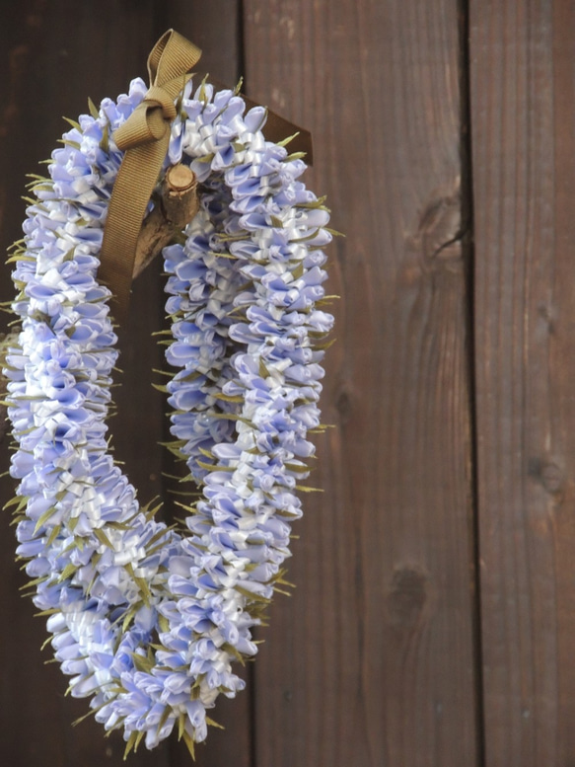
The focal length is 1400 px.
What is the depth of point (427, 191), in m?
1.204
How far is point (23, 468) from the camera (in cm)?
89.6
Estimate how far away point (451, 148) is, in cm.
119.9
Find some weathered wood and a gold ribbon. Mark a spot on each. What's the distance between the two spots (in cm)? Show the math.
Weathered wood: pixel (167, 215), depth: about 93.3 cm
Gold ribbon: pixel (142, 162), depth: about 89.0 cm
Difference across the image: about 3.1 cm
Depth difference = 93.3 - 89.0 = 4.3 cm
Total distance = sqrt(difference across the image^2 + depth difference^2) = sqrt(3.1^2 + 4.3^2) = 5.3 cm
